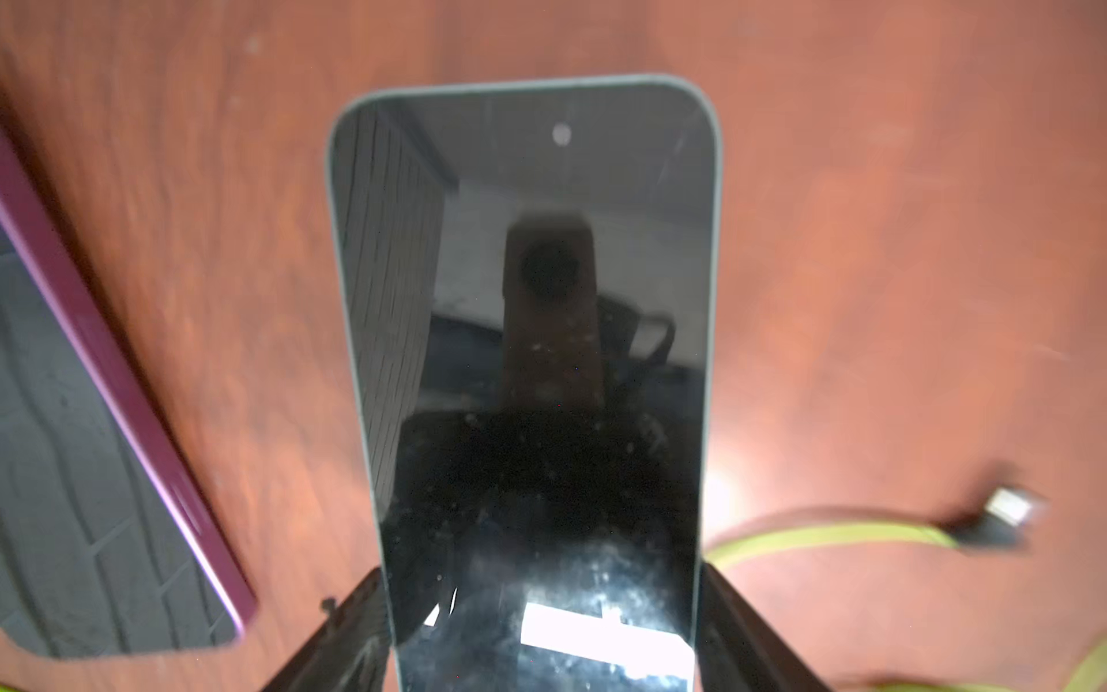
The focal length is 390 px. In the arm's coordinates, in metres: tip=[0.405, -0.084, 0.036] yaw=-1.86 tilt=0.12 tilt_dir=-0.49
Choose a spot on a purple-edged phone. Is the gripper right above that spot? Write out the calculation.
Purple-edged phone: pixel (90, 509)
Going straight down, the gripper lands at: (546, 575)
Gap right in the picture ≈ -0.128 m
Gap up in the picture ≈ 0.006 m
Picture right, in the arm's axes = (cos(yaw), sin(yaw)) = (cos(-1.86), sin(-1.86)) = (-0.285, -0.958)
Picture up, in the arm's axes = (-sin(yaw), cos(yaw)) = (0.958, -0.285)
Move = gap right * picture right + gap up * picture up = -0.128 * (-0.285, -0.958) + 0.006 * (0.958, -0.285) = (0.042, 0.121) m
Target = tip + move = (0.405, -0.084) + (0.042, 0.121) = (0.447, 0.037) m
Length of the move = sqrt(0.042^2 + 0.121^2) = 0.128 m
Lined up (within 0.02 m)? 0.128 >= 0.02, so no
